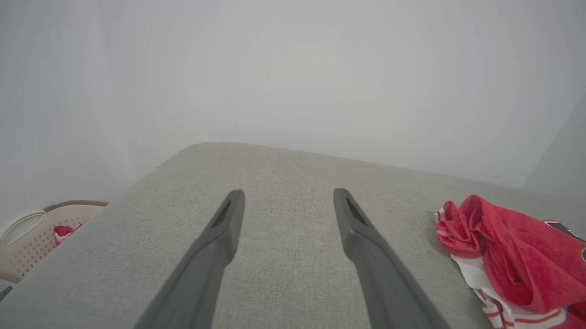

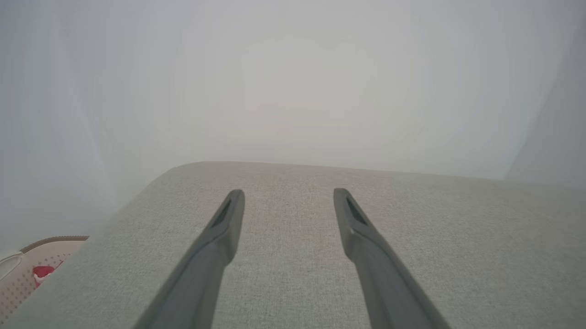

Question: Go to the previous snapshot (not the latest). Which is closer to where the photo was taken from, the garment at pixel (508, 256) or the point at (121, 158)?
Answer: the garment at pixel (508, 256)

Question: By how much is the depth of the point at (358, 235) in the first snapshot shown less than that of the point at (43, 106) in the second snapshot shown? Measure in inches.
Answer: 18.8 inches

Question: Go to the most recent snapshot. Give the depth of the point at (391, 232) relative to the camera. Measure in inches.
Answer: 11.2 inches

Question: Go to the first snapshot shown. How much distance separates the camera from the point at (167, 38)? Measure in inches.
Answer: 23.9 inches

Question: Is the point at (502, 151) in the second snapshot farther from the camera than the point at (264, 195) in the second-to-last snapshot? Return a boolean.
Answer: true

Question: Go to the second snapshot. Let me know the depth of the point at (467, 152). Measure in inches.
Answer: 27.4 inches

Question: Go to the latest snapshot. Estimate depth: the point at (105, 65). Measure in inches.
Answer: 23.5 inches

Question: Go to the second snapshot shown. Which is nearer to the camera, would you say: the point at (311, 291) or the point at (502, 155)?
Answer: the point at (311, 291)

